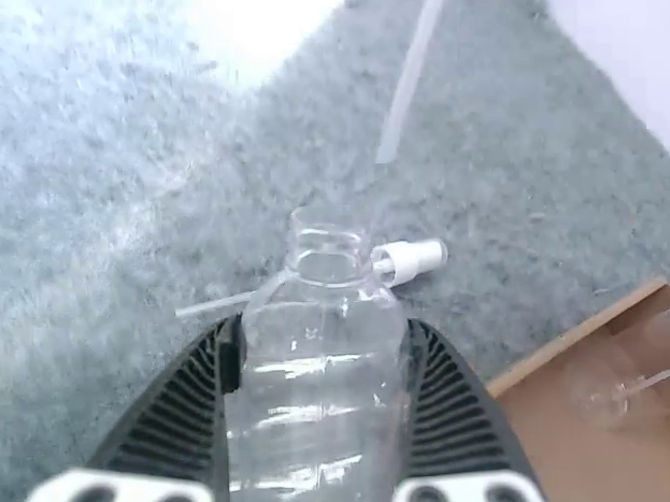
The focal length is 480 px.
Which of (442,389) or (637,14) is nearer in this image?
(442,389)

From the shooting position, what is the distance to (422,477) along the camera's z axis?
0.082 m

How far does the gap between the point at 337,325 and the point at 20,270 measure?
176 millimetres

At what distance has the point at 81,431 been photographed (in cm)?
20.0

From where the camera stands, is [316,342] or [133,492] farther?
[316,342]

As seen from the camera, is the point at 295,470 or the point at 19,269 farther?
the point at 19,269

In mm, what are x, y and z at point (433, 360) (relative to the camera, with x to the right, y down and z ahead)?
(23, 26, 114)

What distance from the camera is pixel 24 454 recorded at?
190 millimetres

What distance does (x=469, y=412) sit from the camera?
0.315 feet

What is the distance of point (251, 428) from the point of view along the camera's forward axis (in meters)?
0.123

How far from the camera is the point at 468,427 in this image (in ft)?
0.303

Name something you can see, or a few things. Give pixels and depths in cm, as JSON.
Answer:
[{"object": "open bottle", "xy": [314, 390], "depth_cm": 12.6}]

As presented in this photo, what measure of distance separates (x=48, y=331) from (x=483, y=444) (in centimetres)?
20.2

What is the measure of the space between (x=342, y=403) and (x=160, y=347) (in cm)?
12.9

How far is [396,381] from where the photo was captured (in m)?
0.127

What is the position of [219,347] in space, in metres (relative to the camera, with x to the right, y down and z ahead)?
(-0.028, 0.023, 0.118)

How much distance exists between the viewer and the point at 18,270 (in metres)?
0.228

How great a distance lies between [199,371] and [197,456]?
0.079 ft
